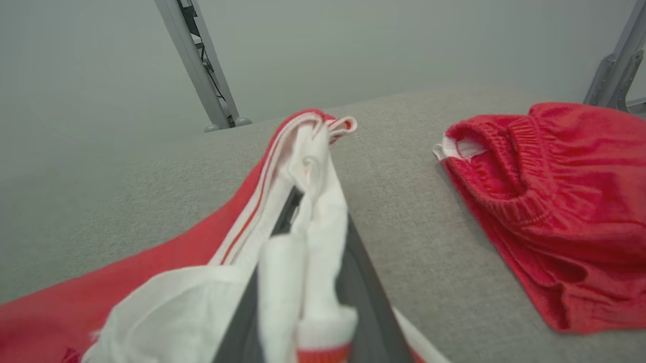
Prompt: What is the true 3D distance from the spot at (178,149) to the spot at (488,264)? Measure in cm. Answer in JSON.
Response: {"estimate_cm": 32.5}

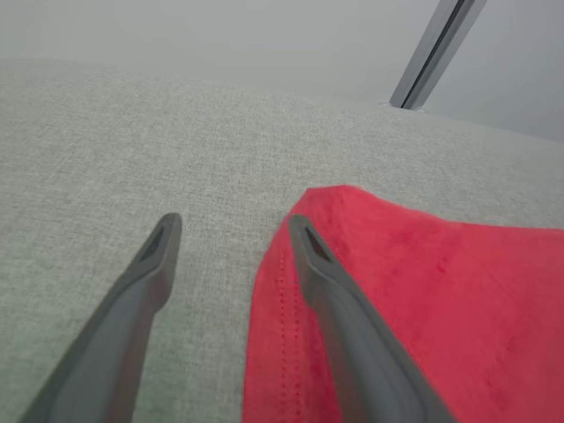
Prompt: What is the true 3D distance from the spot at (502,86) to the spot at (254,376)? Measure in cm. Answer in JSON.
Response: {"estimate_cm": 67.9}

